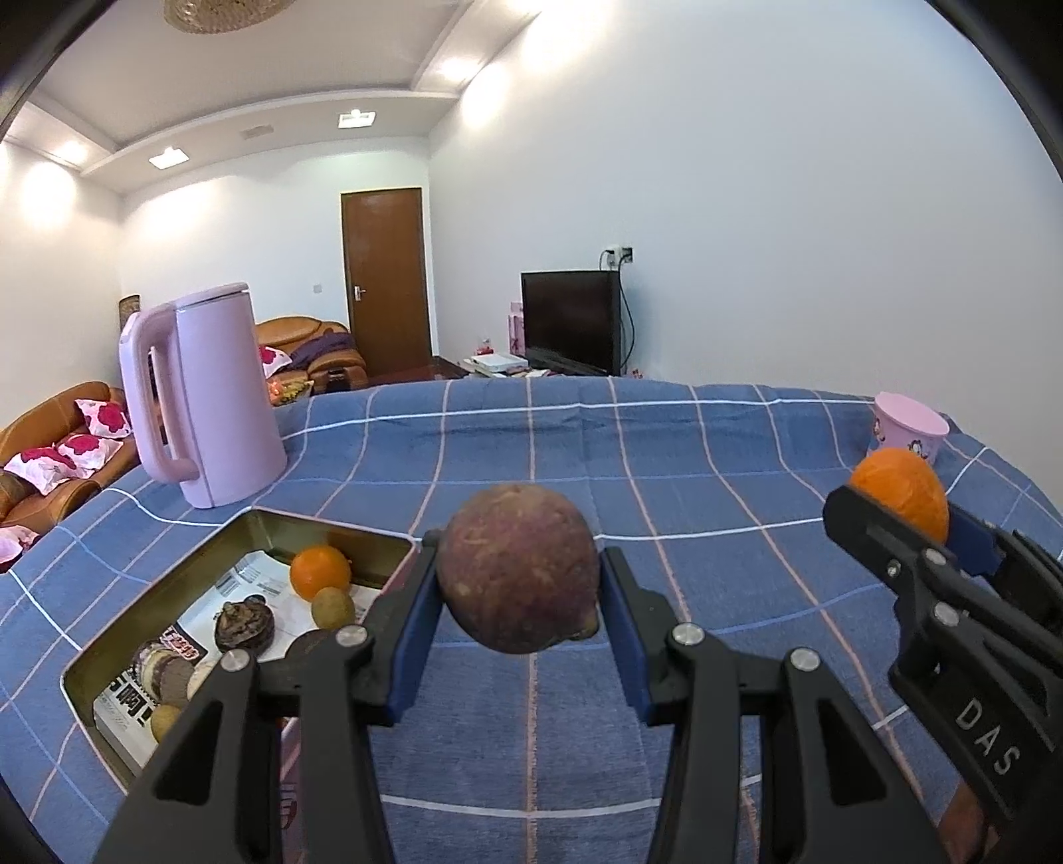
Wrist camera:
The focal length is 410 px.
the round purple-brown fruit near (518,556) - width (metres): 0.04
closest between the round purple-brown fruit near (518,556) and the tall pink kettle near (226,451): round purple-brown fruit
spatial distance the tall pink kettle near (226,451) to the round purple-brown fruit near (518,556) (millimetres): 374
